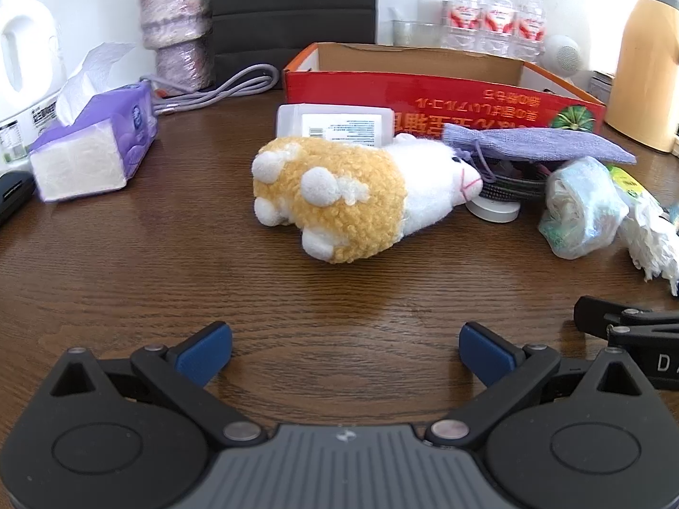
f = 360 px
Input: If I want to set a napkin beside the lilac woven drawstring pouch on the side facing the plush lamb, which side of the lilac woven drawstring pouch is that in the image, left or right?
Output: Left.
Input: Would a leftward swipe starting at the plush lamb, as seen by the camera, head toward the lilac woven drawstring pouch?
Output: No.
